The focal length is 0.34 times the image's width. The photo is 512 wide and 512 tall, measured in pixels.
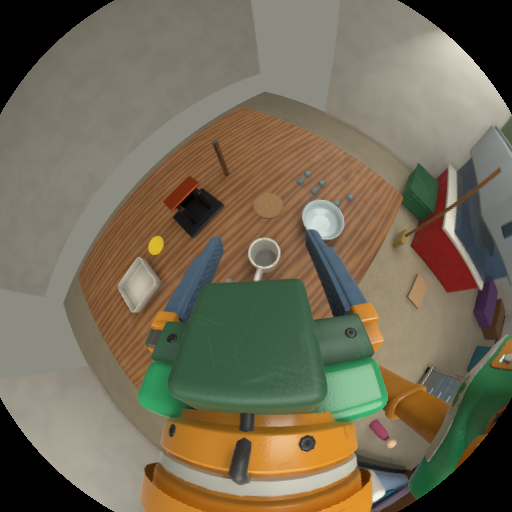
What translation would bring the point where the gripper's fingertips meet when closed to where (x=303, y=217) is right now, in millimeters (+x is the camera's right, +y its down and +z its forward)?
(109, -79, 245)

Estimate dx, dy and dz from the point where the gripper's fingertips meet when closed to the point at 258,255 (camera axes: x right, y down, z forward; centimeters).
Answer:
(-0.1, 1.4, 26.3)

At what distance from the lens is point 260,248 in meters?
0.420

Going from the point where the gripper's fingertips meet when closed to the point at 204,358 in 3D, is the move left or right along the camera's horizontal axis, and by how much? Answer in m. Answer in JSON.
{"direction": "left", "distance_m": 0.018}

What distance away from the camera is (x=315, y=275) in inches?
16.16

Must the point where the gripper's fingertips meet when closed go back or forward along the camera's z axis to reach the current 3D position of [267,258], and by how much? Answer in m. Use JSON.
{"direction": "forward", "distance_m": 0.259}

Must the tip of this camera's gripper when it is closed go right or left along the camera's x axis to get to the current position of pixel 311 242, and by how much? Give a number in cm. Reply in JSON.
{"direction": "right", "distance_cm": 3.9}

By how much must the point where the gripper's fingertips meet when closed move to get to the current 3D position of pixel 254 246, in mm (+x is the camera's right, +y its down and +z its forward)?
(-11, -6, 215)

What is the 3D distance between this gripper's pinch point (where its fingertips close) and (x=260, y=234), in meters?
0.284

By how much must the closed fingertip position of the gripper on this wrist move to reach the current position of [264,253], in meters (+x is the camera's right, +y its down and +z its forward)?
(0.013, 0.009, 0.262)

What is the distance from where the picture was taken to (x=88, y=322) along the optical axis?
1.270 meters

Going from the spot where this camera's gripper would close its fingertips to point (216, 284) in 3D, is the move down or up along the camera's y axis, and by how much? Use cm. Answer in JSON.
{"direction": "down", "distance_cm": 2.3}

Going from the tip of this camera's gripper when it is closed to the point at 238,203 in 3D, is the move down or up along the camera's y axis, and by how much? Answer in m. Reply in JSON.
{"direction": "up", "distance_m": 0.132}

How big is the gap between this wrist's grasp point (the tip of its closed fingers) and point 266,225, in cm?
29.4

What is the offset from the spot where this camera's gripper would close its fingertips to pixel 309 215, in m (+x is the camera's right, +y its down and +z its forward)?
(0.132, -0.091, 0.270)

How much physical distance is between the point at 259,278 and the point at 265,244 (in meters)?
0.078

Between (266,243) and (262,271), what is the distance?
65mm

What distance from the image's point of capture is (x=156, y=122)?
1.782m

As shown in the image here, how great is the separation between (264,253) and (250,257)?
0.076m

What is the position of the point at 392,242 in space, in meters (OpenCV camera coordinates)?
(1.153, -0.114, 1.177)
